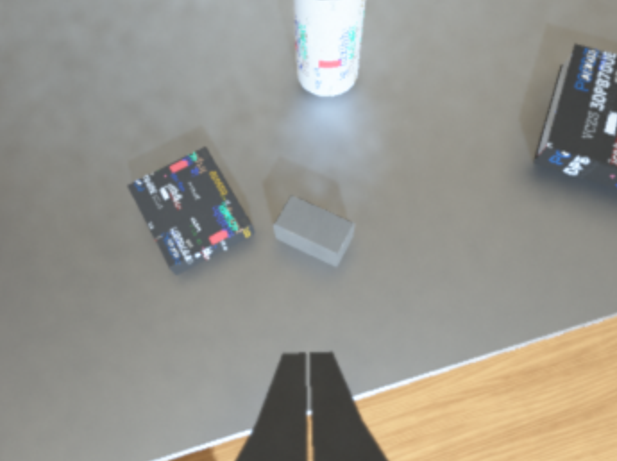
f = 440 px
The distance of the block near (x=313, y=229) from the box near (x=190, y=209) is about 12.1 centimetres.
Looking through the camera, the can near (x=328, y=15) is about 40.7 centimetres away.
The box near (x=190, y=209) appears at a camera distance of 42.5 centimetres.
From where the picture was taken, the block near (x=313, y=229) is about 40.0 centimetres away.
